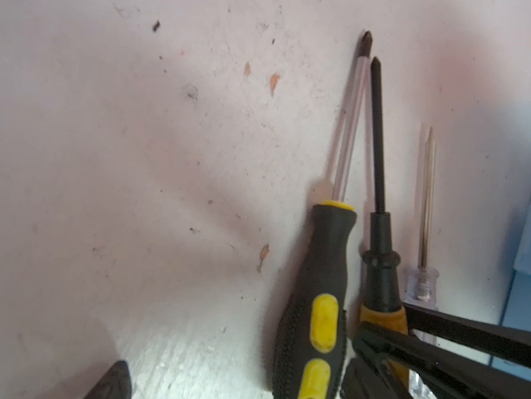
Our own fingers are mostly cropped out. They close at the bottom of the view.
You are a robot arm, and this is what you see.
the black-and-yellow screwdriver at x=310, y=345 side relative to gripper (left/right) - Right.
